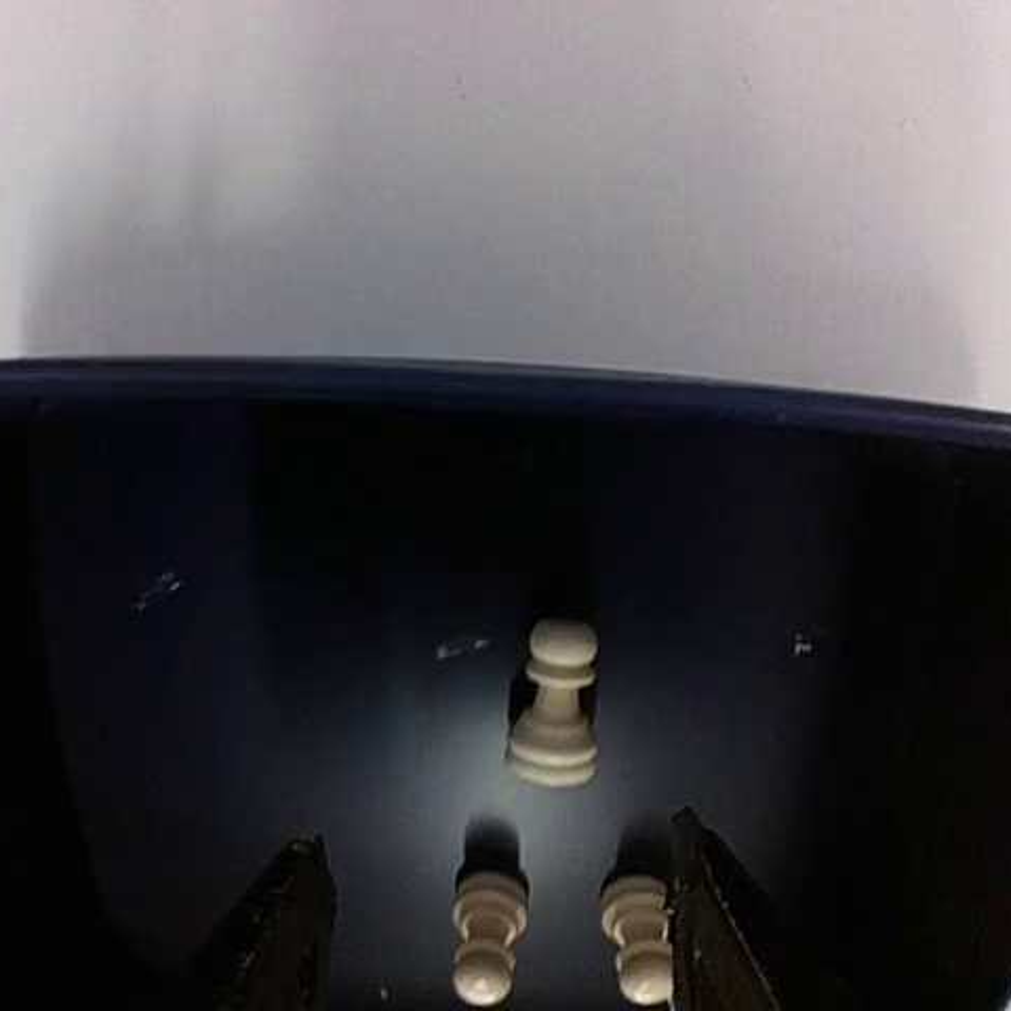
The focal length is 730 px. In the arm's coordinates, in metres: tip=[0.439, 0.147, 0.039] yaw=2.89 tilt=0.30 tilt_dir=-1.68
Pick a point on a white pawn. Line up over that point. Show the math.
White pawn: pixel (550, 742)
Going straight down, the gripper lands at: (503, 772)
Offset right in the picture ≈ 0.007 m
Offset up in the picture ≈ 0.007 m
Picture right, in the arm's axes = (cos(yaw), sin(yaw)) = (cos(2.89), sin(2.89)) = (-0.969, 0.249)
Picture up, in the arm's axes = (-sin(yaw), cos(yaw)) = (-0.249, -0.969)
Move = offset right · picture right + offset up · picture up = 0.007 · (-0.969, 0.249) + 0.007 · (-0.249, -0.969) = (-0.009, -0.005) m
Goal = tip + move = (0.439, 0.147) + (-0.009, -0.005) = (0.430, 0.142) m
Distance to move = √((-0.009)² + (-0.005)²) = 0.010 m
Lined up before moving (within 0.02 m)? 0.010 < 0.02, so yes
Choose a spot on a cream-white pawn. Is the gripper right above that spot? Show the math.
Cream-white pawn: pixel (635, 925)
Going straight down, the gripper lands at: (503, 772)
Offset right in the picture ≈ 0.025 m
Offset up in the picture ≈ -0.039 m
Picture right, in the arm's axes = (cos(yaw), sin(yaw)) = (cos(2.89), sin(2.89)) = (-0.969, 0.249)
Picture up, in the arm's axes = (-sin(yaw), cos(yaw)) = (-0.249, -0.969)
Move = offset right · picture right + offset up · picture up = 0.025 · (-0.969, 0.249) + (-0.039) · (-0.249, -0.969) = (-0.015, 0.044) m
Goal = tip + move = (0.439, 0.147) + (-0.015, 0.044) = (0.424, 0.191) m
Distance to move = √((-0.015)² + 0.044²) = 0.046 m
Lined up (within 0.02 m)? 0.046 ≥ 0.02, so no
